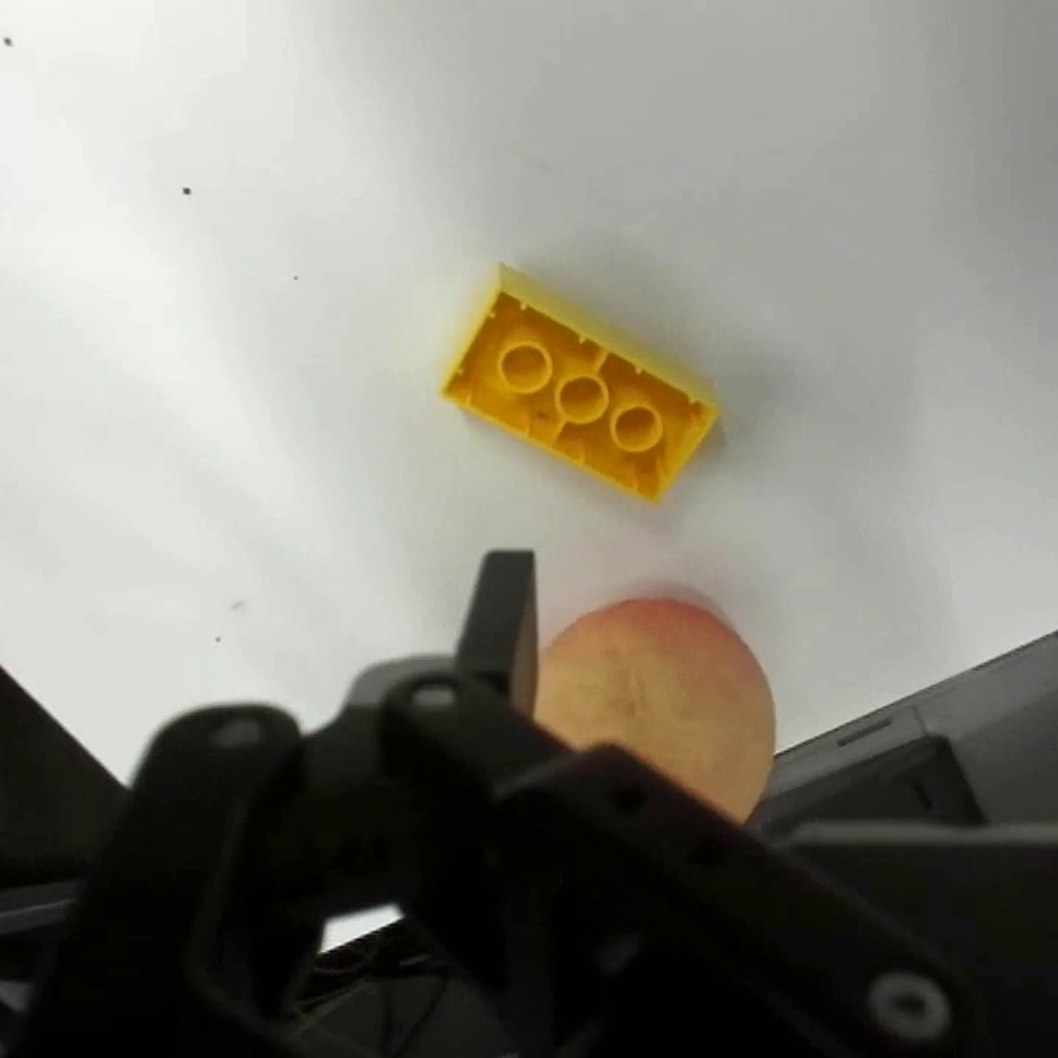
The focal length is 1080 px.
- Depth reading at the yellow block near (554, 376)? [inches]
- 11.0 inches
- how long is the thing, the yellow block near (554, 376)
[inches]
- 2.6 inches
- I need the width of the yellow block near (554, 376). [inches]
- 1.4 inches
